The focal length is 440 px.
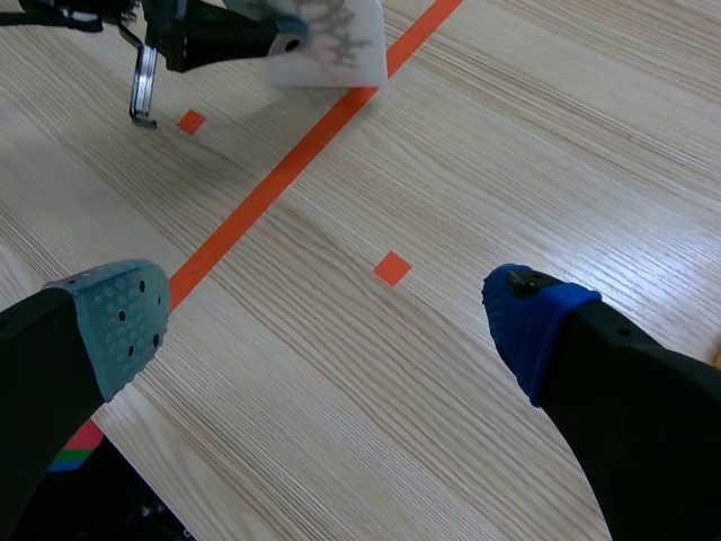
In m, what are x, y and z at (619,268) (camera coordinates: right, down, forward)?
(0.171, 0.000, 0.297)

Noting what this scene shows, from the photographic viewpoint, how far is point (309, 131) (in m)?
0.359

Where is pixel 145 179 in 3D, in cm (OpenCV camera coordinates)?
(-18.3, -7.3, 36.1)

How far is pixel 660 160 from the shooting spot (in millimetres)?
319

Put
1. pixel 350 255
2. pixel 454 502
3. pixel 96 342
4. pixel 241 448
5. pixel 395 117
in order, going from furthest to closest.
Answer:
pixel 395 117, pixel 350 255, pixel 241 448, pixel 454 502, pixel 96 342

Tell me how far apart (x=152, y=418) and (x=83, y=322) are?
242mm

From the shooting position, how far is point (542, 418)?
271 millimetres

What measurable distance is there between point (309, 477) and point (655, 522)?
0.242m

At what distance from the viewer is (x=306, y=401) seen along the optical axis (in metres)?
0.291

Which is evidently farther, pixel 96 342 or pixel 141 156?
pixel 141 156

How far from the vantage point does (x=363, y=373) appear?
29.3cm

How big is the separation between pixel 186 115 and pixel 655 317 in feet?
1.287

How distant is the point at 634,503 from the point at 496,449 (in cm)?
21.3

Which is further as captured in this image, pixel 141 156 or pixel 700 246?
pixel 141 156

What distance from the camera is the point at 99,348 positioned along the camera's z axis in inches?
3.78

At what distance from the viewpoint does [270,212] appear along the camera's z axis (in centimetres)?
33.9

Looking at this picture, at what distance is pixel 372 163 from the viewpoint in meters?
0.343

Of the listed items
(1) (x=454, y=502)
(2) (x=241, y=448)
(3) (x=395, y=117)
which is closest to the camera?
(1) (x=454, y=502)

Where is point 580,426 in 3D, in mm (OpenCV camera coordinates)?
(42, 31, 86)

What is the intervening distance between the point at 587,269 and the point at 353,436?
7.57 inches

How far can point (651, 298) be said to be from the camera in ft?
0.945

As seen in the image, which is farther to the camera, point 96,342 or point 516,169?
point 516,169

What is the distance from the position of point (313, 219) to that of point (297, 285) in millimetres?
53
